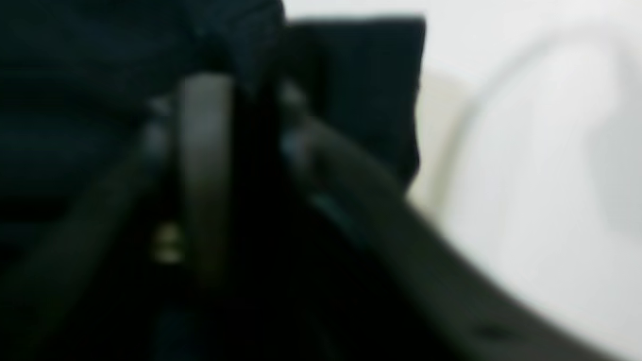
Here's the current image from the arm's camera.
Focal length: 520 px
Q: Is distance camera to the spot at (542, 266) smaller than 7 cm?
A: No
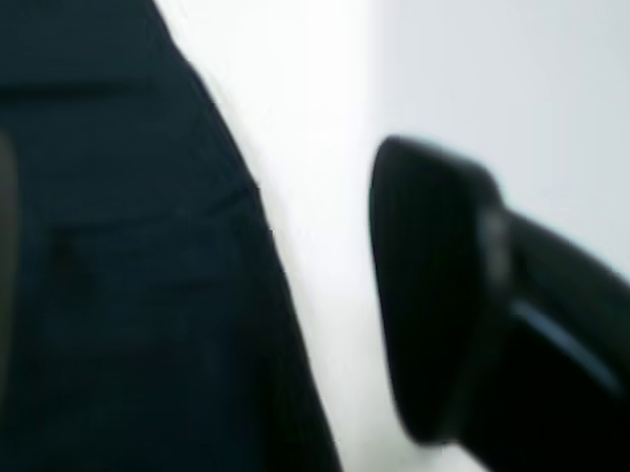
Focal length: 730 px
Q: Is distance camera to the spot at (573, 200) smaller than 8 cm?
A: No
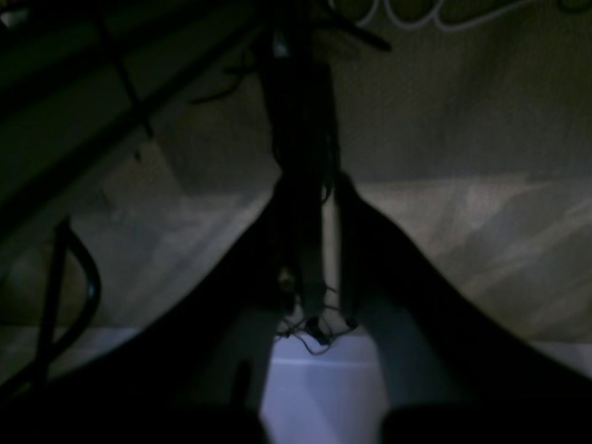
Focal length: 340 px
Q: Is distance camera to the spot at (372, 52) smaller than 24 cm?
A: No
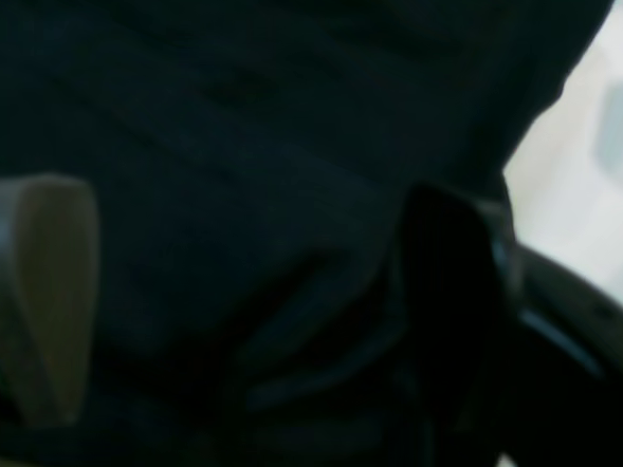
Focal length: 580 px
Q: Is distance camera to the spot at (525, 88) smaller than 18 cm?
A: No
